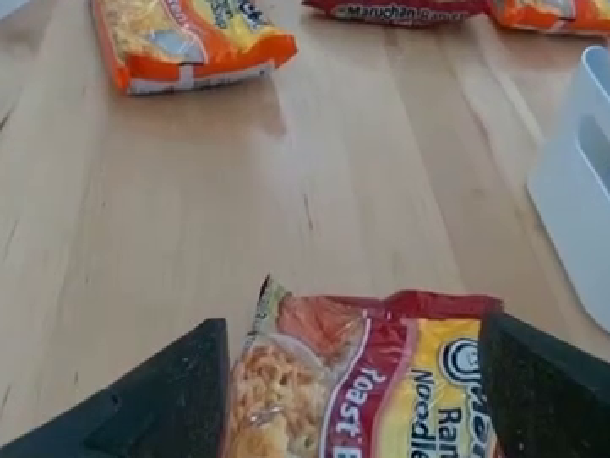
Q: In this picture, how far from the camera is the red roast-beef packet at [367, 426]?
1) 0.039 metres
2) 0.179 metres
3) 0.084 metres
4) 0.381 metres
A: 2) 0.179 metres
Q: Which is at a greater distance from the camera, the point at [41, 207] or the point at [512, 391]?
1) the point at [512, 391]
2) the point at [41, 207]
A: 2) the point at [41, 207]
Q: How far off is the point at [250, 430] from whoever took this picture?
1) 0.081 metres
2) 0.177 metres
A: 2) 0.177 metres
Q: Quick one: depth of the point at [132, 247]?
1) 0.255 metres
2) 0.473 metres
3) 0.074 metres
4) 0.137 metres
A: 1) 0.255 metres
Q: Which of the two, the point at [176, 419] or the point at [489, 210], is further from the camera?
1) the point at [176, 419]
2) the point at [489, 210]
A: 2) the point at [489, 210]
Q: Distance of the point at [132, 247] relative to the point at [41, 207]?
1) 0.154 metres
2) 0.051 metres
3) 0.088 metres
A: 2) 0.051 metres
